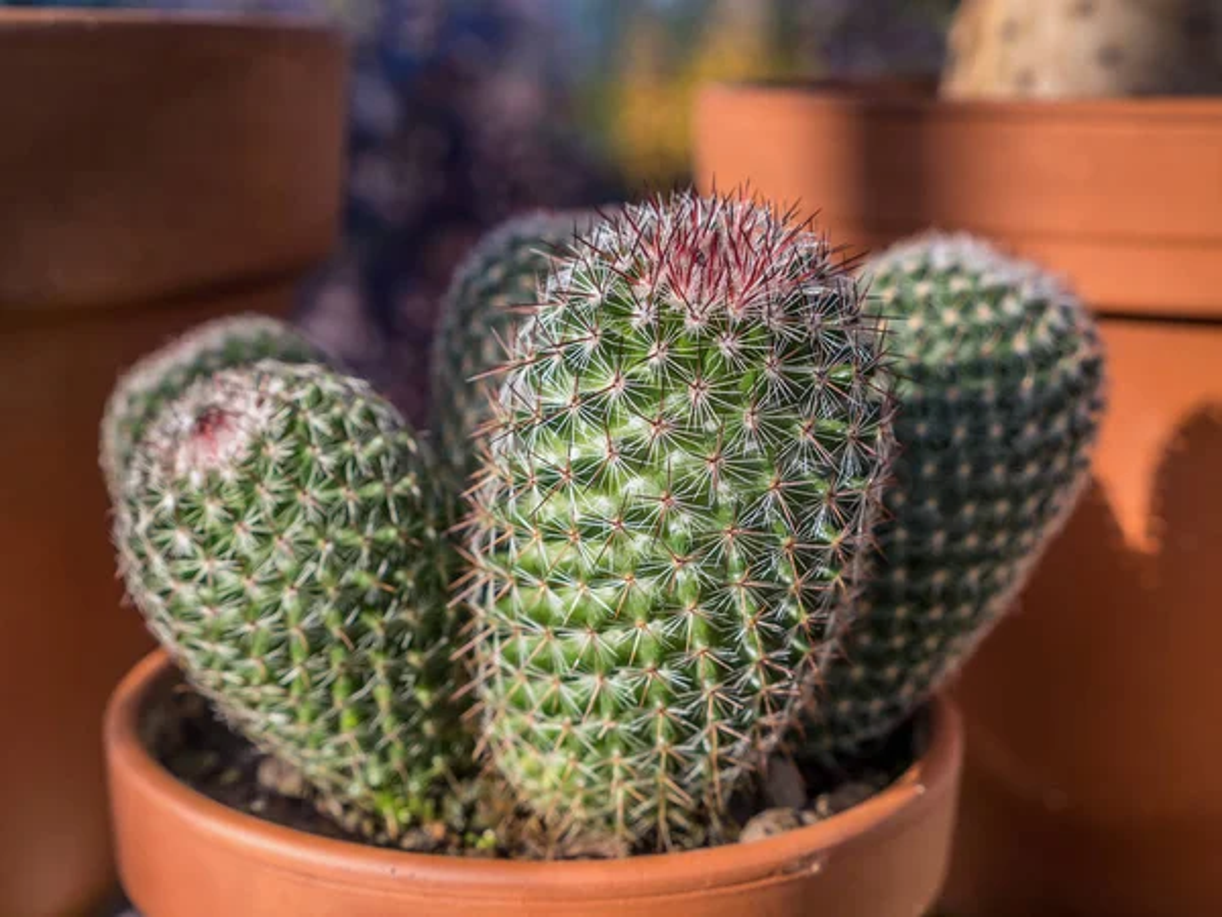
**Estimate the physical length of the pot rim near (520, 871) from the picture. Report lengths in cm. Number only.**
11.8

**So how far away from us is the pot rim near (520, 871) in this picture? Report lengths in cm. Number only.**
26.5

